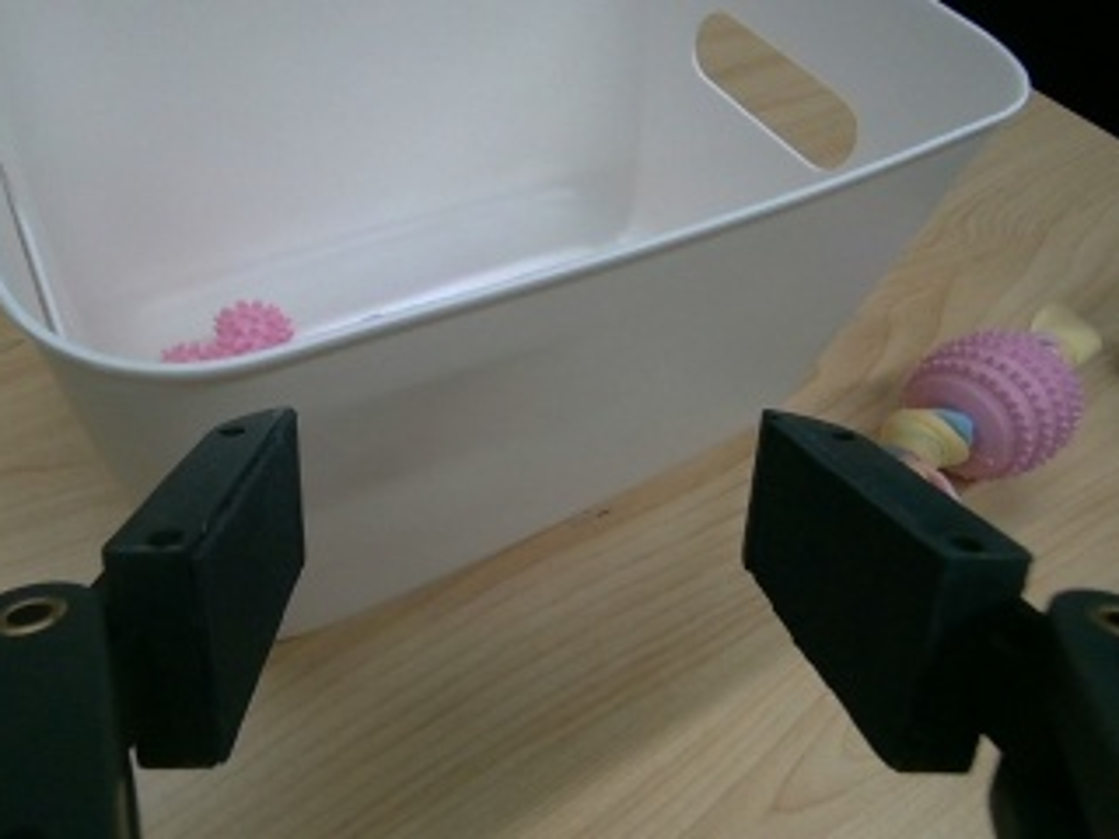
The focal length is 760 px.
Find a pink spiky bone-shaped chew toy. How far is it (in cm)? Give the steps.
Pixel: (987, 417)
Edge pixels: (971, 338), (1018, 473)
Apparent span = √((1018 - 971)² + (473 - 338)²) = 143 px
Real span ≈ 5.2 cm
Depth = focal length · real span / apparent span = 760 · 5.2 / 143 = 27.6 cm
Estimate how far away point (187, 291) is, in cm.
31.0
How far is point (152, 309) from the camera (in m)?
0.301
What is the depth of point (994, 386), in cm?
26.9
